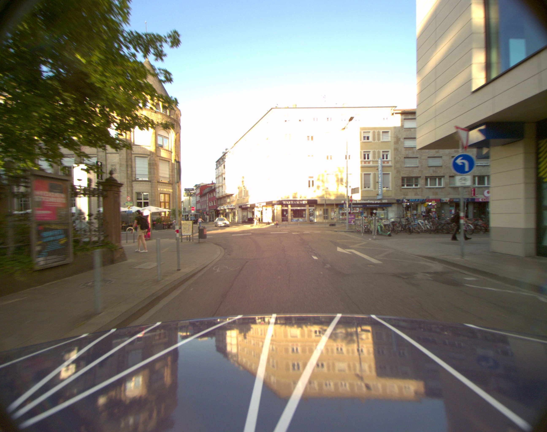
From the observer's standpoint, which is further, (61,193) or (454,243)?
(454,243)

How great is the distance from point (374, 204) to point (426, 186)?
8336 millimetres

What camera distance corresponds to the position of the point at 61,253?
4274 millimetres

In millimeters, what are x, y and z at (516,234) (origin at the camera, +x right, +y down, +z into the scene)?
(6998, 475, 5551)

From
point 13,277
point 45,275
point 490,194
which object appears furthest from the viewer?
point 490,194

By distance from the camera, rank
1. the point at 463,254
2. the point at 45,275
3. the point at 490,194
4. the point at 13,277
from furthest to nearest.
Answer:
the point at 463,254, the point at 490,194, the point at 45,275, the point at 13,277

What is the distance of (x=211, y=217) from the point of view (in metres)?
64.6

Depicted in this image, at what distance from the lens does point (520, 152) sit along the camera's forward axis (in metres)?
5.44

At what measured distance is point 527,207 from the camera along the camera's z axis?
17.6ft

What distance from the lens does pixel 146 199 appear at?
30.5 metres

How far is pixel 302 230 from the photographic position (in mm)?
18959

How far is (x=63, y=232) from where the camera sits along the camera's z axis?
14.2 ft

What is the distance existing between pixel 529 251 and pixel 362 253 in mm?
4355

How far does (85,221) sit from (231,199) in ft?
133

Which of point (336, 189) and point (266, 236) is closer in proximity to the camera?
point (266, 236)

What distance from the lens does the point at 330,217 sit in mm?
29791

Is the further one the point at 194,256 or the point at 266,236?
the point at 266,236

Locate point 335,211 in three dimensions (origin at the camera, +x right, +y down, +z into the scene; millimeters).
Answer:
(9456, -1037, 29827)

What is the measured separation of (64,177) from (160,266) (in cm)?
345

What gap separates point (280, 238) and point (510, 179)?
10.3 m

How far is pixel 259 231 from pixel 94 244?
531 inches

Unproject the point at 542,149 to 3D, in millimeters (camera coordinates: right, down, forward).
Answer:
(7334, -1882, 5249)

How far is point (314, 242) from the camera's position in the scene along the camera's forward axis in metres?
10.8
